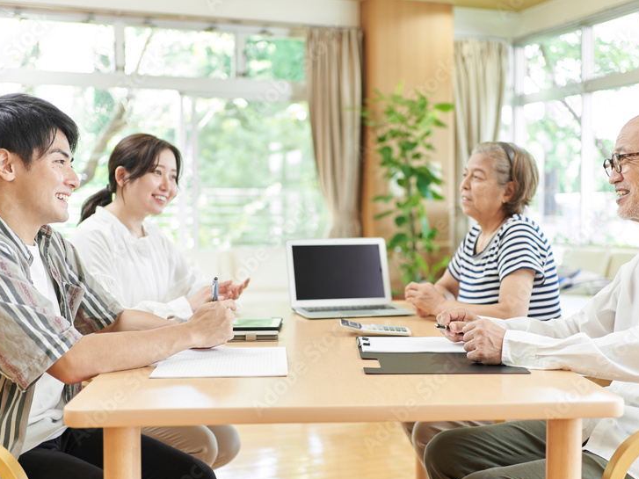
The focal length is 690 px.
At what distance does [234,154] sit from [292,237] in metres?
0.85

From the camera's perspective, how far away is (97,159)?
538 centimetres

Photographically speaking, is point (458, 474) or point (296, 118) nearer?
point (458, 474)

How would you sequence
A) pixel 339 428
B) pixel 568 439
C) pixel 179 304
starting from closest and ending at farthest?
pixel 568 439
pixel 179 304
pixel 339 428

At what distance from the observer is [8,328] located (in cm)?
122

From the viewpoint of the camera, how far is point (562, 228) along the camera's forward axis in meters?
5.87

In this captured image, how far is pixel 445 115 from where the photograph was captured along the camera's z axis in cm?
591

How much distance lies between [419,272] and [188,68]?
2.50 m

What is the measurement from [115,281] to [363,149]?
12.7ft

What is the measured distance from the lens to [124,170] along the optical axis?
98.8 inches

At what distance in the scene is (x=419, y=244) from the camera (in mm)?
5781

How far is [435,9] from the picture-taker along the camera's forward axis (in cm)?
582

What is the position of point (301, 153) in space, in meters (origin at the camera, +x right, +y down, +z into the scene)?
(-0.16, -0.73, 5.87)

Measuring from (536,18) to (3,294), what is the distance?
5.78m

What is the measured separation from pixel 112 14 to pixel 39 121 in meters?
4.29

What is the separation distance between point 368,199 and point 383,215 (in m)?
0.42

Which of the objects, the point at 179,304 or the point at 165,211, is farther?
the point at 165,211

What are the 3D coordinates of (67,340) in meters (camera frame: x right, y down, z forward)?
(-0.47, 0.19, 1.29)

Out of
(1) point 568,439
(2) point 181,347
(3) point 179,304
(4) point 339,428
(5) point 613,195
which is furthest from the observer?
(5) point 613,195

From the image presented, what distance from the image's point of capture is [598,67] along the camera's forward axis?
5460 millimetres

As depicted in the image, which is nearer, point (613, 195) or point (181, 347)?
point (181, 347)

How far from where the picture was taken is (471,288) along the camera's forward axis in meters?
2.34

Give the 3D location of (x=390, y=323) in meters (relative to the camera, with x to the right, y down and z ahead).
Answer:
(0.22, 0.26, 2.11)
